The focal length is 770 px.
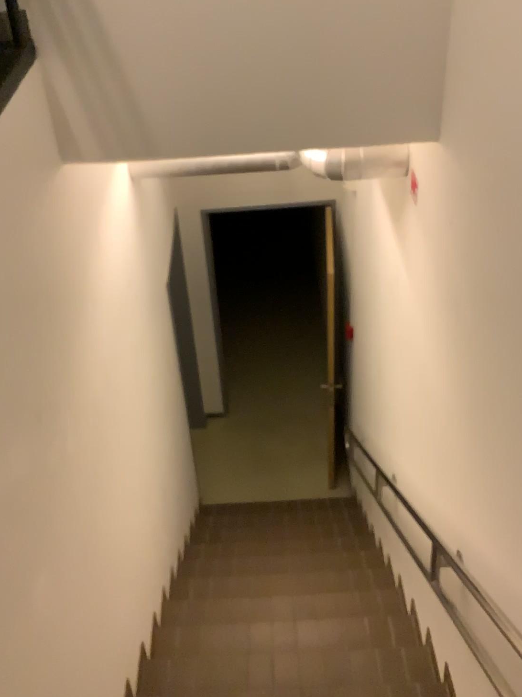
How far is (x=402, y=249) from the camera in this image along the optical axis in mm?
3262

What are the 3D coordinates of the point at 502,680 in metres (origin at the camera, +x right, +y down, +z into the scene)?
(0.65, 0.89, 2.07)

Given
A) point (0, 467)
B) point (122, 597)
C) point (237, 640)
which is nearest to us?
point (0, 467)

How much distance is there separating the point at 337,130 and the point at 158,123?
1.83ft

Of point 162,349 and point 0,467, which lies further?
point 162,349

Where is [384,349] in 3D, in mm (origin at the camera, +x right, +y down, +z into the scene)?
(623, 6, 3903)

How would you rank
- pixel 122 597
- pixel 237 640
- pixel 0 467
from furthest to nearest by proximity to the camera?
pixel 237 640
pixel 122 597
pixel 0 467

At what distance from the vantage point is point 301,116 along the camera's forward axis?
2382 millimetres

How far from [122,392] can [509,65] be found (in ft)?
6.79

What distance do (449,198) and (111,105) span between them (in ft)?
3.51

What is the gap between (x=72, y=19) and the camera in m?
2.19

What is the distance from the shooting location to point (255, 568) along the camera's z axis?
423 centimetres

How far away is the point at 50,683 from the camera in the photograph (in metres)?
1.95

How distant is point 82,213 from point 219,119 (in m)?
0.66

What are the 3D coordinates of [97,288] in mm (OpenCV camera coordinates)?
(-613, -224, 2888)

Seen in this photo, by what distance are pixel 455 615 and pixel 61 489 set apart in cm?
135

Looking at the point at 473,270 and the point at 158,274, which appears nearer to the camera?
the point at 473,270

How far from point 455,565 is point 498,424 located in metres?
0.79

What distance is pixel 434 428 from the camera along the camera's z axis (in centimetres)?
283

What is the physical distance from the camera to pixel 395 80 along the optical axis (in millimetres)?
2324

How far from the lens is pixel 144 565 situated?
11.0 ft

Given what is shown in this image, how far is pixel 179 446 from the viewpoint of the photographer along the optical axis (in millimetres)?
4831
